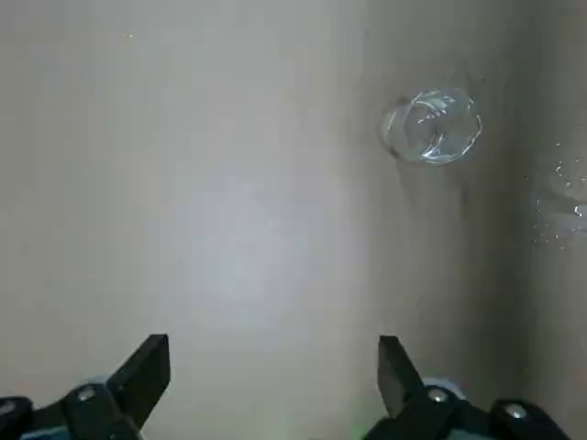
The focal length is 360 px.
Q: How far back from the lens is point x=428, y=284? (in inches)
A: About 23.5 in
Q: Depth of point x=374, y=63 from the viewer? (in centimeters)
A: About 53.2 cm
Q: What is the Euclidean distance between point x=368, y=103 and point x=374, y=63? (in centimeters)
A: About 5.8 cm
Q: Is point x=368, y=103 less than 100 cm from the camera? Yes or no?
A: Yes
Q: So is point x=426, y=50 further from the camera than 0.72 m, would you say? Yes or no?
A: No
